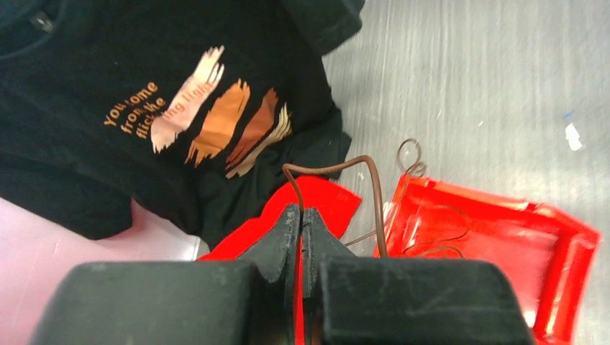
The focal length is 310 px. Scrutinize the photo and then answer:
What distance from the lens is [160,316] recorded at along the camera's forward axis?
3.1 centimetres

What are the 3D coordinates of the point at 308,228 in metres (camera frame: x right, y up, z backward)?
(0.001, -0.019, -0.111)

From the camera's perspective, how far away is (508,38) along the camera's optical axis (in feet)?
1.32

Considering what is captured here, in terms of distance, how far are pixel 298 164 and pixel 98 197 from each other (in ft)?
0.93

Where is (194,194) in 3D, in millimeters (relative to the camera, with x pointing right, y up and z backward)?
(-180, -33, -506)

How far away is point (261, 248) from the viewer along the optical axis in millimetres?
92

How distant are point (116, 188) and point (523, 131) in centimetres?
53.2

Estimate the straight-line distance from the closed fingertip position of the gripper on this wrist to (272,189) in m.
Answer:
0.34

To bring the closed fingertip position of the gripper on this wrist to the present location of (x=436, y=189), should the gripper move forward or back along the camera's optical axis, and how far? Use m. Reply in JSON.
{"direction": "forward", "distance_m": 0.171}

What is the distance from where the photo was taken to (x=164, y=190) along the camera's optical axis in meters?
0.46

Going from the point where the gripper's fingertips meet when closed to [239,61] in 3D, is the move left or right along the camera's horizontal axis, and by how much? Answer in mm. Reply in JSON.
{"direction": "left", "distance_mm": 72}

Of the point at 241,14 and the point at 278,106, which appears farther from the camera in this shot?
the point at 278,106

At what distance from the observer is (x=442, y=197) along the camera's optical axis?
334mm

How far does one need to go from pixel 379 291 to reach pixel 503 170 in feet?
1.31

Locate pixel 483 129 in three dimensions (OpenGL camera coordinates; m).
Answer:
(0.223, 0.057, -0.387)

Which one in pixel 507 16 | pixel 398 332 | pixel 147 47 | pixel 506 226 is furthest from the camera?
pixel 507 16

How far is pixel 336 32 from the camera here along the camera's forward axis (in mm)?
310

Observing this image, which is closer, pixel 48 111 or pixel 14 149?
pixel 48 111

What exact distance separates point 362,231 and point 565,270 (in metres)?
0.22

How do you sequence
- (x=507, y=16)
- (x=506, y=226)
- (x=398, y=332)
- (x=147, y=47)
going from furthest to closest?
(x=507, y=16) → (x=506, y=226) → (x=147, y=47) → (x=398, y=332)

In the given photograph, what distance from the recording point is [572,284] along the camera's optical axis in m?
0.28

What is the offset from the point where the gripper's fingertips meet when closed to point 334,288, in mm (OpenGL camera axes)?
(6, 5, 116)

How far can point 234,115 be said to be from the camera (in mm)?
413

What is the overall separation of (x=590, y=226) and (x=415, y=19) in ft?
1.18

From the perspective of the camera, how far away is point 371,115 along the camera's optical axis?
474 mm

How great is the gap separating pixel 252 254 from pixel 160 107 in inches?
13.15
